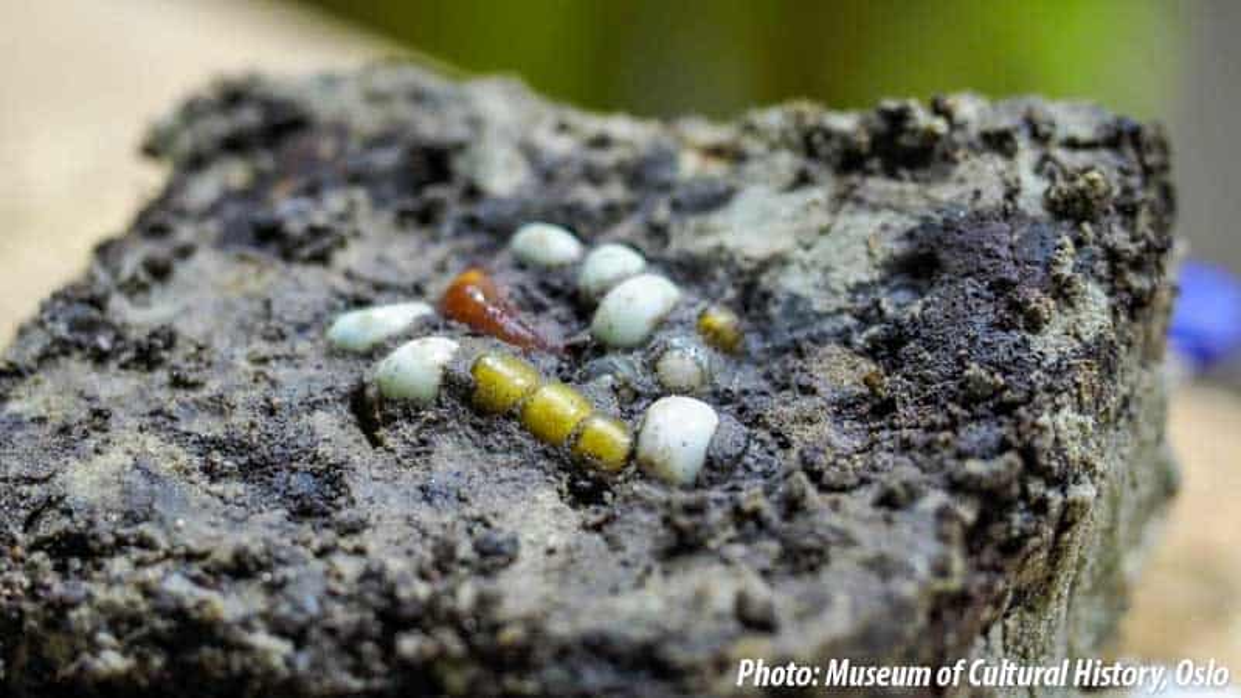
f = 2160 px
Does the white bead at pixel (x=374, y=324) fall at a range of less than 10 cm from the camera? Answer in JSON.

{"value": false}

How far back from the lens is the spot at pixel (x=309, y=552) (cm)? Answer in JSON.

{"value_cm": 19.6}

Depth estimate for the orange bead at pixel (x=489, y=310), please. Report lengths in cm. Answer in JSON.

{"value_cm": 22.2}

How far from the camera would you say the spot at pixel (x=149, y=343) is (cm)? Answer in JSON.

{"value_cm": 22.9}

